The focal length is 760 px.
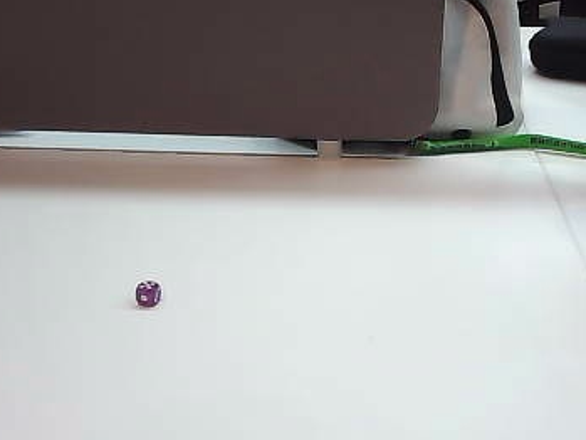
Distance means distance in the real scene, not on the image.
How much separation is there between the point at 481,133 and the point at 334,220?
24.7 centimetres

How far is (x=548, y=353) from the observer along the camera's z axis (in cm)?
42.2

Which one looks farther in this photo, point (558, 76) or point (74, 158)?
point (558, 76)

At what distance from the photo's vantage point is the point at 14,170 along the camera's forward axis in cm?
72.2

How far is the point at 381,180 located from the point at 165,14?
23.8 centimetres

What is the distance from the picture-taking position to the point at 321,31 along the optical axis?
0.678 metres

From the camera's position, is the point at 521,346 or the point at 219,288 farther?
the point at 219,288

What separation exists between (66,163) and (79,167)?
0.015 metres

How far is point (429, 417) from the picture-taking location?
0.375 meters

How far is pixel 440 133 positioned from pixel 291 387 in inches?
16.63

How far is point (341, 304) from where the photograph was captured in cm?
48.0

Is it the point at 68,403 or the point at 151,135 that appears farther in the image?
the point at 151,135

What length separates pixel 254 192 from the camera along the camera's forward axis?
2.169 ft

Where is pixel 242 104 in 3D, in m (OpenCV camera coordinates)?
(-0.046, -0.106, 0.716)

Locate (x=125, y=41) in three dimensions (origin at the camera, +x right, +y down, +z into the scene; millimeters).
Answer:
(-148, -159, 701)

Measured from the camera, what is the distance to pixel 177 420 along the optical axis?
381 millimetres

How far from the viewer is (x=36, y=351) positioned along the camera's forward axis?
1.456ft

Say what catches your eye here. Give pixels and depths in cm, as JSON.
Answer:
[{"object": "small purple dice", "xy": [146, 294], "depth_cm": 48.5}]
